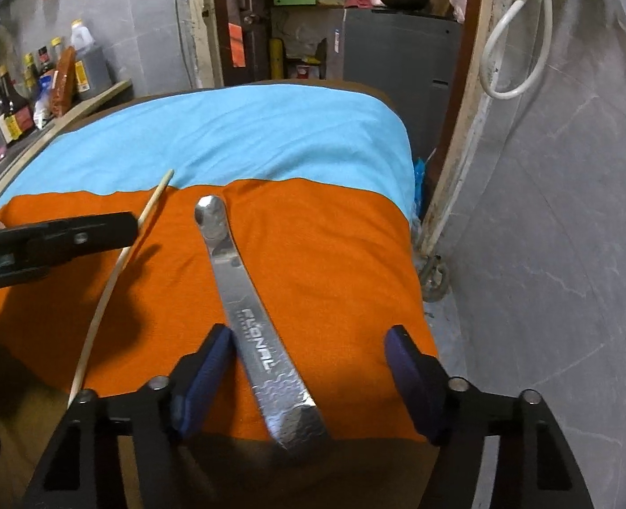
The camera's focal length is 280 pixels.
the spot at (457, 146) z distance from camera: 69.3 cm
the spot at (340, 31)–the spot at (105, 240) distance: 103.4 cm
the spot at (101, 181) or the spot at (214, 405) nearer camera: The spot at (214, 405)
